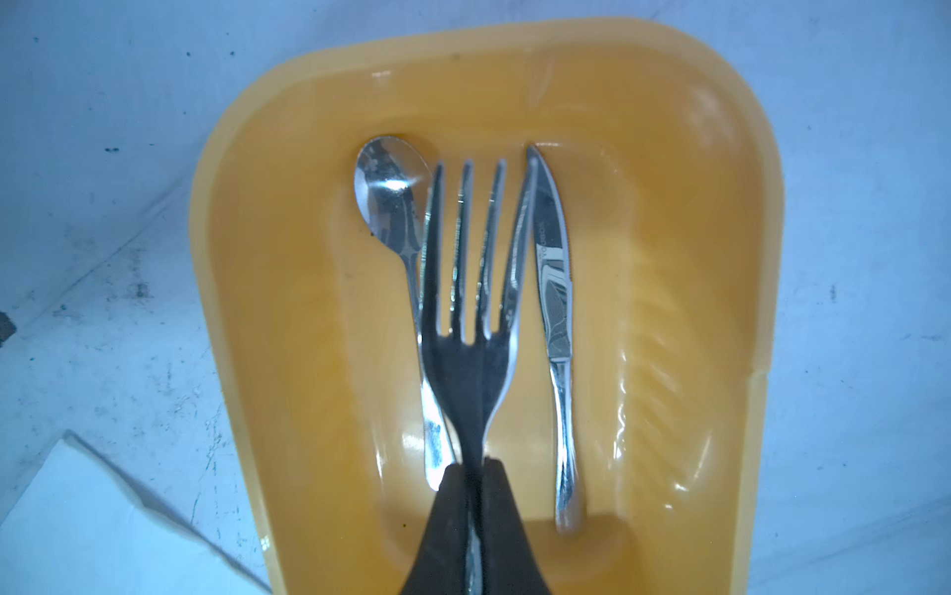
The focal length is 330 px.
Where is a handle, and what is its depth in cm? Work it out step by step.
Pixel: (569, 490)
Opposite edges: (565, 360), (570, 533)
Size in the image = √((570 - 565)² + (533 - 360)²) = 173 px
Physical size ≈ 9.4 cm
Depth = focal length · physical size / size in the image = 330 · 9.4 / 173 = 17.9 cm
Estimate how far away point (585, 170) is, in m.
0.147
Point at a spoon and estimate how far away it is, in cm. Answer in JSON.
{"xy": [391, 172], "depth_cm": 12.9}
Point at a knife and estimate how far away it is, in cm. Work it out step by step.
Pixel: (553, 259)
Opposite edges: (544, 160), (573, 533)
Size in the image = √((573 - 544)² + (533 - 160)²) = 374 px
Physical size ≈ 18.2 cm
Depth = focal length · physical size / size in the image = 330 · 18.2 / 374 = 16.1 cm
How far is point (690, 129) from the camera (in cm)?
9.8
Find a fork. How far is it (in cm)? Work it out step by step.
Pixel: (467, 391)
Opposite edges: (423, 366), (512, 377)
Size in the image = √((512 - 423)² + (377 - 366)²) = 90 px
Physical size ≈ 2.3 cm
Depth = focal length · physical size / size in the image = 330 · 2.3 / 90 = 8.4 cm
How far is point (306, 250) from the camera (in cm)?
13.9
